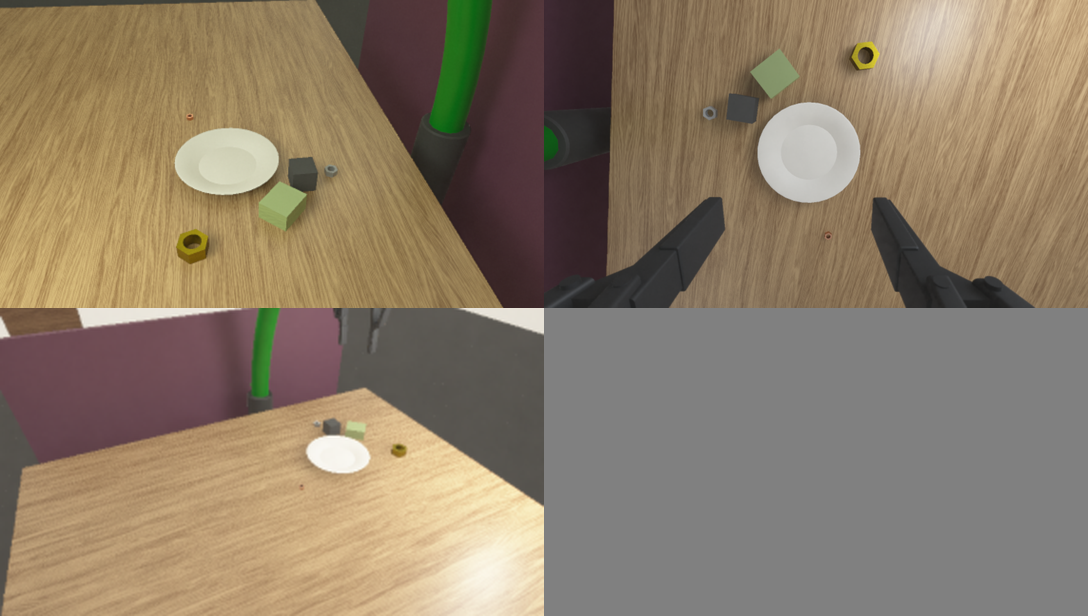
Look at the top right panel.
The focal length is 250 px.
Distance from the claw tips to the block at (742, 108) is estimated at 28 cm.
